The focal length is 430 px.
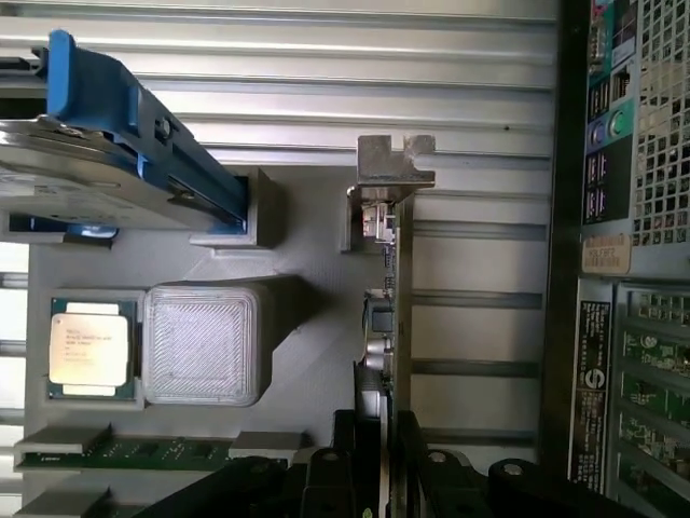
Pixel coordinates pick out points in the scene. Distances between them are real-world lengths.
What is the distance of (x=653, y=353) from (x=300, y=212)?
0.634 ft

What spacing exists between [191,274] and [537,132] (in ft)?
0.705

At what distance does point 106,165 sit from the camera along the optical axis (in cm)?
10.8

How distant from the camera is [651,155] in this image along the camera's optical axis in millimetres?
173

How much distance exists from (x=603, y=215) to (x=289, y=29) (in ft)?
0.656

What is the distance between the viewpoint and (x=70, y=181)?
0.126 metres

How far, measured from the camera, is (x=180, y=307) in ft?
0.322

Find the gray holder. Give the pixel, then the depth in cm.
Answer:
[314,248], 24.0 cm

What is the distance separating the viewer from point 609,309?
221mm

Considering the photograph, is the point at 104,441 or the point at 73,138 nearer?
the point at 73,138

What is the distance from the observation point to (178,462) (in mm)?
215

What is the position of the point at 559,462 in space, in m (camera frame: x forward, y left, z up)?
(0.223, -0.114, -0.105)

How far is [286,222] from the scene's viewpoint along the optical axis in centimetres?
24.0

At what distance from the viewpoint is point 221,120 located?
0.248m

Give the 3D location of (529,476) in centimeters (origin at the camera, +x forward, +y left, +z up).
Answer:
(9.2, -4.1, -4.6)

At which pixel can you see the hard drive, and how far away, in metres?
(97, 173), 0.116 metres

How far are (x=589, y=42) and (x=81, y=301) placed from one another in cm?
30.4

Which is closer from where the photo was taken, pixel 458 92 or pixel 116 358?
pixel 116 358

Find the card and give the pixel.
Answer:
(381, 325)

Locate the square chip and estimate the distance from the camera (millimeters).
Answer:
(92, 344), 224 millimeters

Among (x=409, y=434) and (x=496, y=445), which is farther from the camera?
(x=496, y=445)
